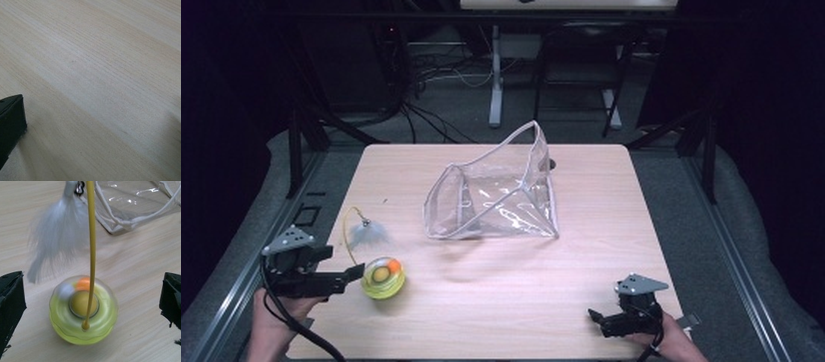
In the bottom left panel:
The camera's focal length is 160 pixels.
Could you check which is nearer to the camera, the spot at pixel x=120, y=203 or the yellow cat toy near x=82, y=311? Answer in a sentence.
Between the spot at pixel x=120, y=203 and the yellow cat toy near x=82, y=311, the one more in the foreground is the yellow cat toy near x=82, y=311.
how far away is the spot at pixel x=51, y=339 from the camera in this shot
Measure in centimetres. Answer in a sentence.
The depth of the spot at pixel x=51, y=339 is 22.7 cm.
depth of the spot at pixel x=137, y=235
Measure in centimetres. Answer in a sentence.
From the viewpoint of this photo, the spot at pixel x=137, y=235 is 36.3 cm away.
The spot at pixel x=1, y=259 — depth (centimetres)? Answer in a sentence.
The camera depth at the spot at pixel x=1, y=259 is 27.3 cm.
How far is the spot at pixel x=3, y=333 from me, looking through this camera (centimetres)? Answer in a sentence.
In this image, the depth of the spot at pixel x=3, y=333 is roughly 6.9 cm.
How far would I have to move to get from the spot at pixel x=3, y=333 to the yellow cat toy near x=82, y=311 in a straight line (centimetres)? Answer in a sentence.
A string stretched from the spot at pixel x=3, y=333 to the yellow cat toy near x=82, y=311 would measure 12.9 cm.
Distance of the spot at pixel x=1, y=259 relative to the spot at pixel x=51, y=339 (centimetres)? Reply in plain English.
Straight-line distance, the spot at pixel x=51, y=339 to the spot at pixel x=1, y=259: 16.0 cm.
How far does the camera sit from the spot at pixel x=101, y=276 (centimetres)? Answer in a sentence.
The distance from the camera to the spot at pixel x=101, y=276 comes out to 29.4 cm.
